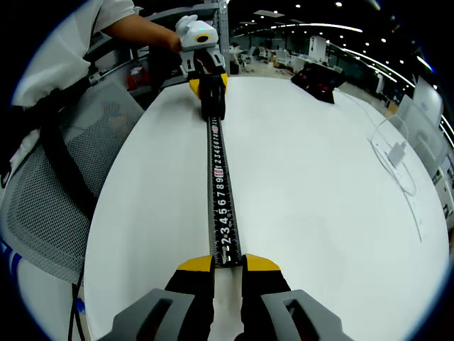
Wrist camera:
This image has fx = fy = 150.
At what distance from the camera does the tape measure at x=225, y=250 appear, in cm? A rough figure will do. 12 cm
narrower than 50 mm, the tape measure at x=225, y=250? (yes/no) yes
